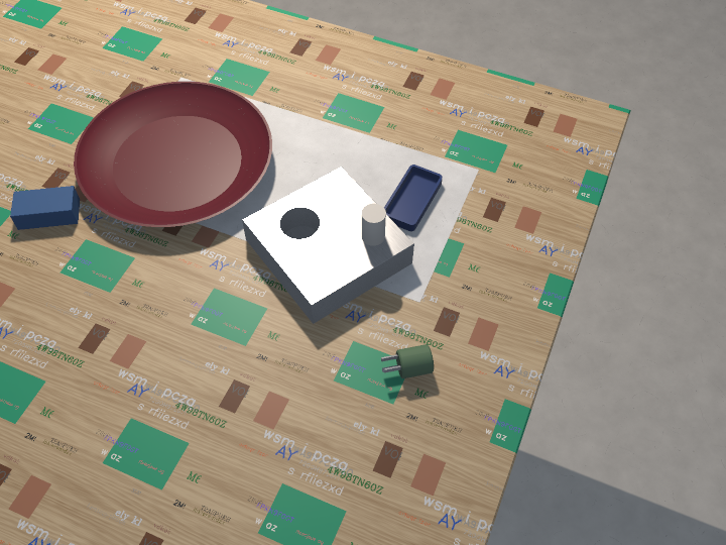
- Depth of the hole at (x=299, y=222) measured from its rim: 3.4 centimetres
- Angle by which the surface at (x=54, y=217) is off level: 89°
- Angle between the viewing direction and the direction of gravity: 34°
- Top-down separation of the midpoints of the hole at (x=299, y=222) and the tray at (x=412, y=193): 14.1 centimetres
